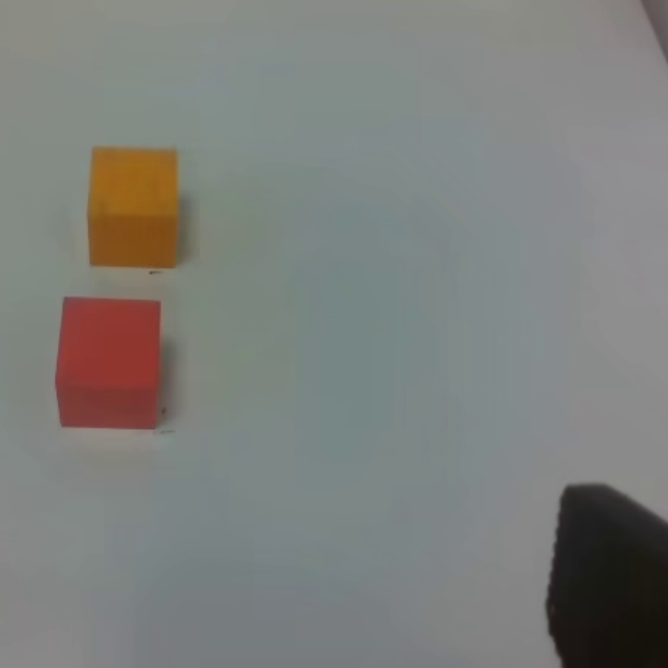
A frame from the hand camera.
Would turning the camera to the left make the orange cube at column 131, row 205 drift toward the edge of the frame?
Options: yes | no
no
Trimming the image from the bottom edge upward, which of the red cube at column 108, row 354 or the orange cube at column 131, row 205 stays visible longer?
Options: the orange cube | the red cube
the orange cube
